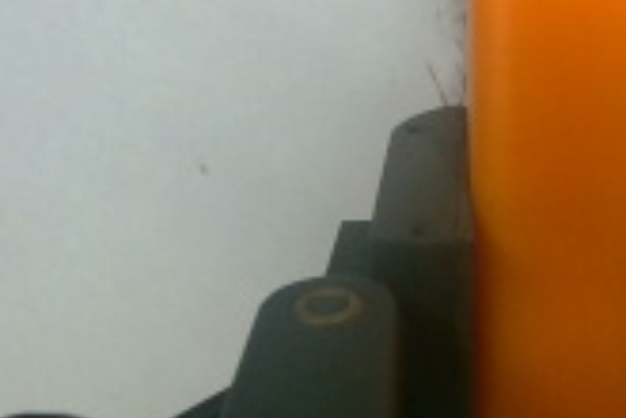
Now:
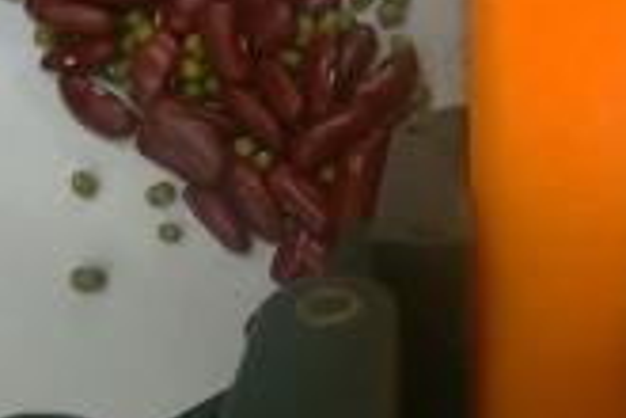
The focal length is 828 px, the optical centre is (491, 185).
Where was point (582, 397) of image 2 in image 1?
moved
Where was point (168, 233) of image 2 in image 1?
out of view
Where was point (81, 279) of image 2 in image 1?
hidden
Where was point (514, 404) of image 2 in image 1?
moved
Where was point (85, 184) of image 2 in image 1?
hidden
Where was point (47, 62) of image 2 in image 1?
hidden
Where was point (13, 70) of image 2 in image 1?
hidden
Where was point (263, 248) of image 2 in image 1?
out of view
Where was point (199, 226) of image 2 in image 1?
out of view
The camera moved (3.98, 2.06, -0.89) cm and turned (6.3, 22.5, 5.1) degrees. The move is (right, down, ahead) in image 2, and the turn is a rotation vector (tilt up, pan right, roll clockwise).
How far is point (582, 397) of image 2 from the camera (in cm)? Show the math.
Match in image 1: it moved, so can't triangulate
Depth by eye: about 7.7 cm
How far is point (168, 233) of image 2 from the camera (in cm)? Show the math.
Match in image 1: out of view, so can't triangulate
Depth by eye: about 14.8 cm
